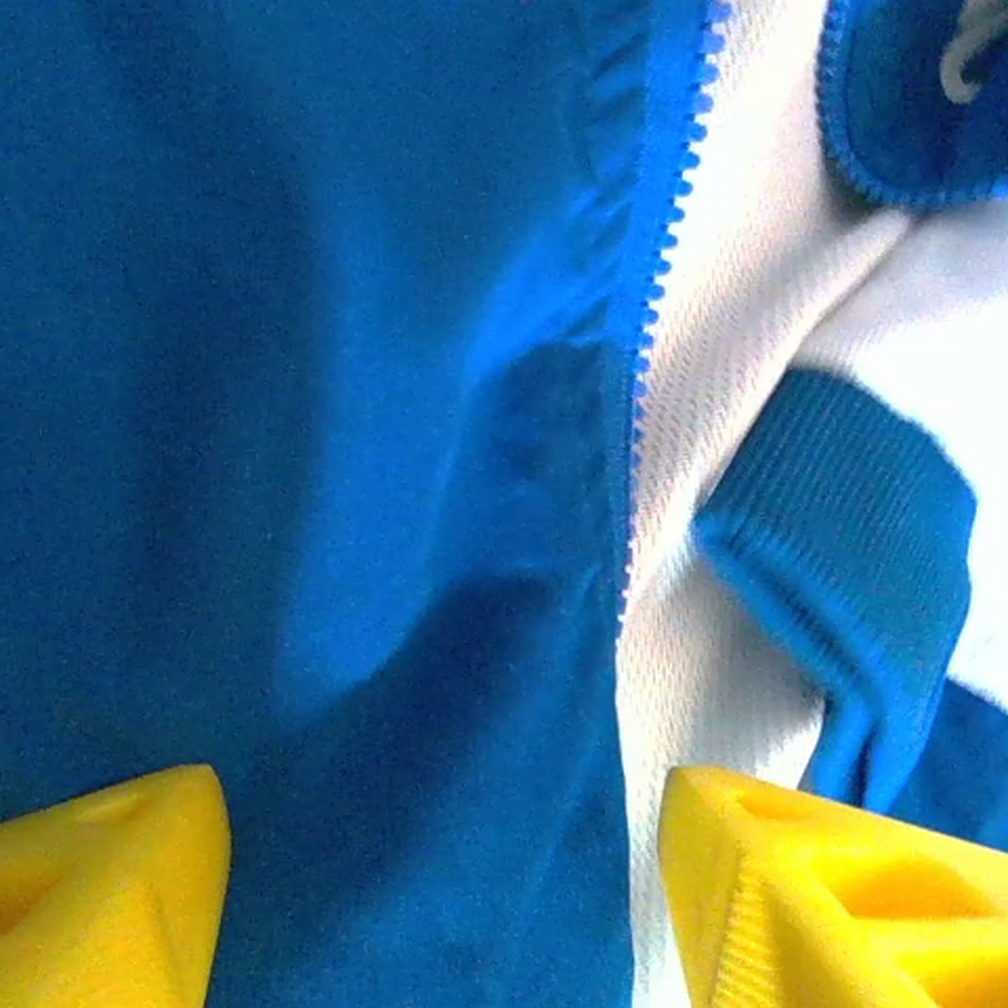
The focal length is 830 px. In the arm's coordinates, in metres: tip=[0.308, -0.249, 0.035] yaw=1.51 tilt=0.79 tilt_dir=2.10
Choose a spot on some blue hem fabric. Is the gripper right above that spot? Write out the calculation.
Blue hem fabric: pixel (834, 526)
Going straight down, the gripper lands at: (385, 785)
Offset right in the picture ≈ 0.070 m
Offset up in the picture ≈ 0.029 m
Picture right, in the arm's axes = (cos(yaw), sin(yaw)) = (cos(1.51), sin(1.51)) = (0.061, 0.998)
Picture up, in the arm's axes = (-sin(yaw), cos(yaw)) = (-0.998, 0.061)
Move = offset right × picture right + offset up × picture up = 0.070 × (0.061, 0.998) + 0.029 × (-0.998, 0.061) = (-0.025, 0.072) m
New position = tip + move = (0.308, -0.249) + (-0.025, 0.072) = (0.283, -0.177) m
Distance to move = √((-0.025)² + 0.072²) = 0.076 m
Lined up (within 0.02 m)? 0.076 ≥ 0.02, so no
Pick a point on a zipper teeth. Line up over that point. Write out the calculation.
Zipper teeth: pixel (868, 183)
Going straight down, the gripper lands at: (385, 785)
Offset right in the picture ≈ 0.089 m
Offset up in the picture ≈ 0.087 m
Picture right, in the arm's axes = (cos(yaw), sin(yaw)) = (cos(1.51), sin(1.51)) = (0.061, 0.998)
Picture up, in the arm's axes = (-sin(yaw), cos(yaw)) = (-0.998, 0.061)
Move = offset right × picture right + offset up × picture up = 0.089 × (0.061, 0.998) + 0.087 × (-0.998, 0.061) = (-0.081, 0.094) m
New position = tip + move = (0.308, -0.249) + (-0.081, 0.094) = (0.227, -0.155) m
Distance to move = √((-0.081)² + 0.094²) = 0.124 m
Lined up before moving (within 0.02 m)? 0.124 ≥ 0.02, so no
